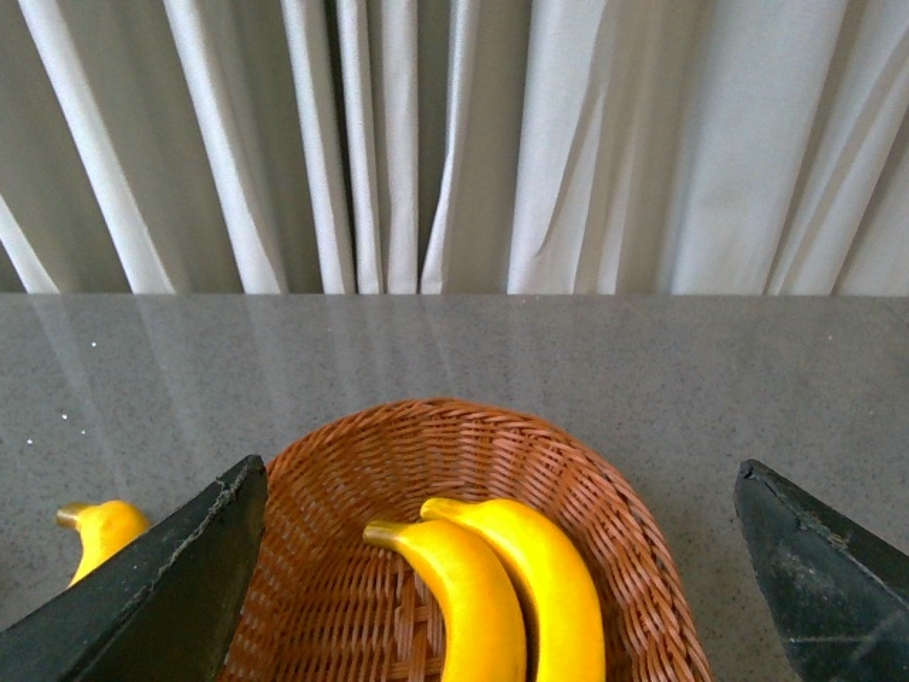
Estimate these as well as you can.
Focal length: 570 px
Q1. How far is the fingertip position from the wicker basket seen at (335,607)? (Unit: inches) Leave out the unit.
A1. 10.3

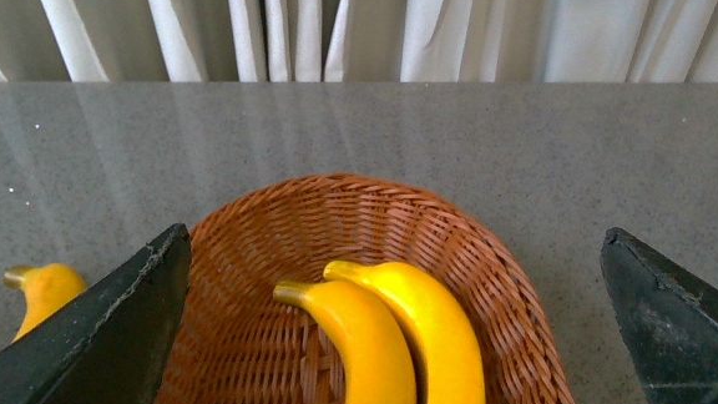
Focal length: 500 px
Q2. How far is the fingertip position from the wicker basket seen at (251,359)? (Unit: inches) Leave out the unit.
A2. 10.3

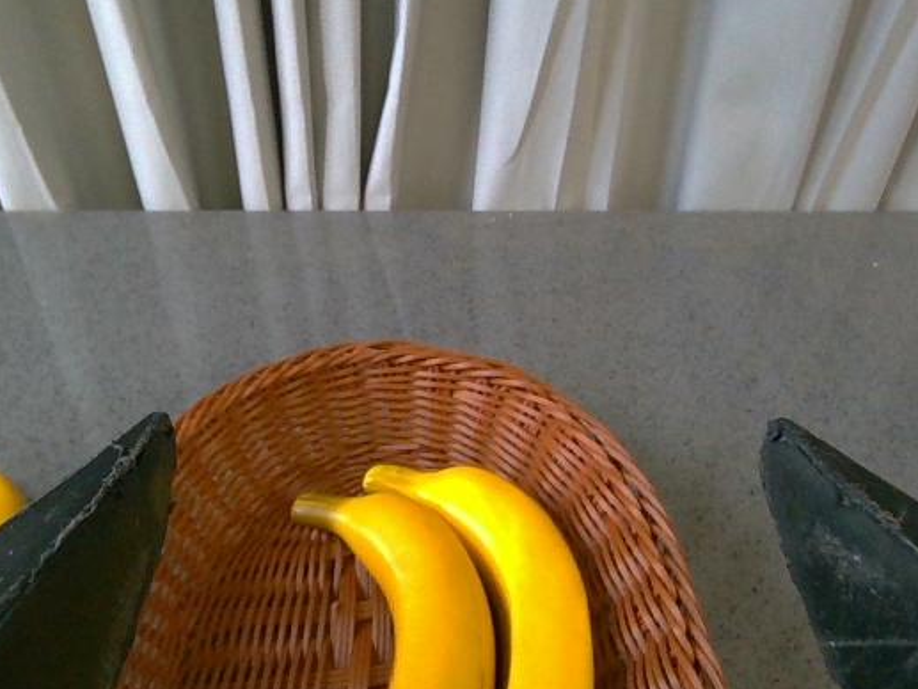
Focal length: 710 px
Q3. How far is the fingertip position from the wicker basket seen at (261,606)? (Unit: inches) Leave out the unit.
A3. 10.3

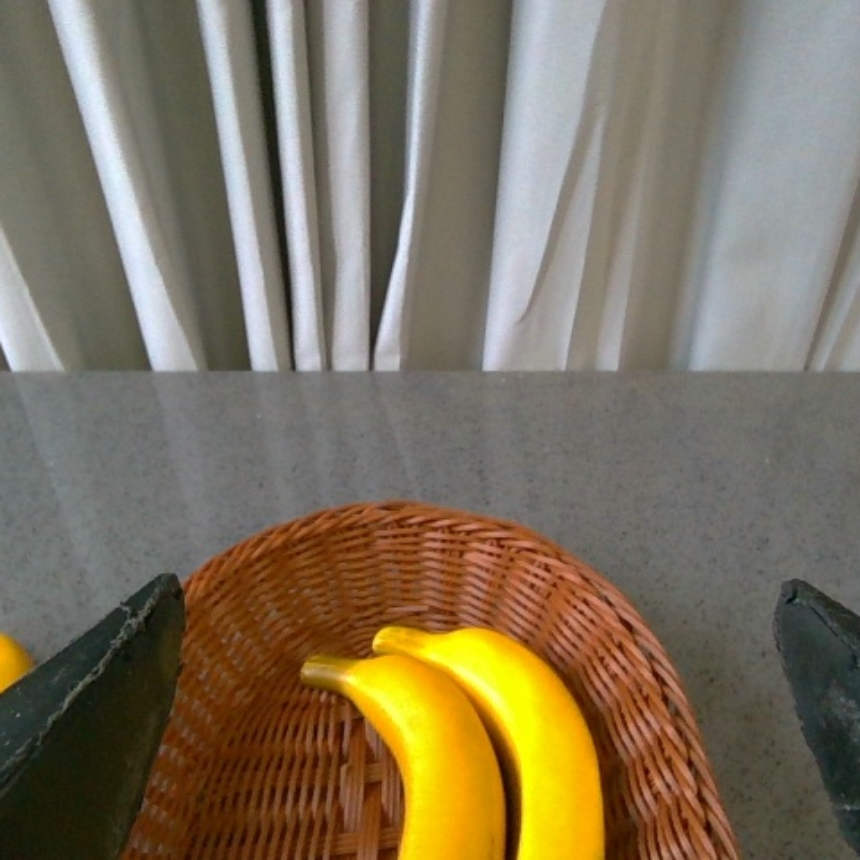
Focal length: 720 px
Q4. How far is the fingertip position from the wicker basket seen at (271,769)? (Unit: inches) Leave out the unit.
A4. 10.3

